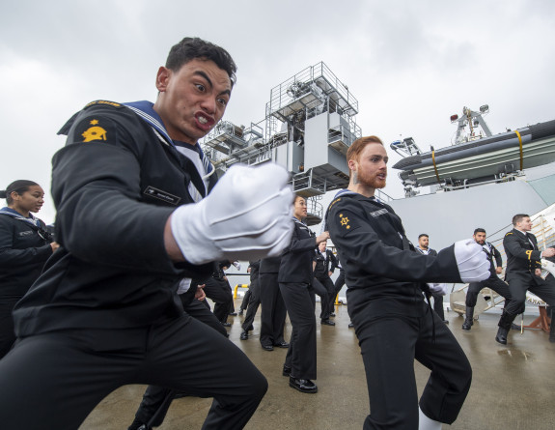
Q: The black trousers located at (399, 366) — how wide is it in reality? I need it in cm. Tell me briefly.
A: My estimate is 46 centimetres.
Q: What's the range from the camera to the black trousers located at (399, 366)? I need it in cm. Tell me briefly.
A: About 142 centimetres.
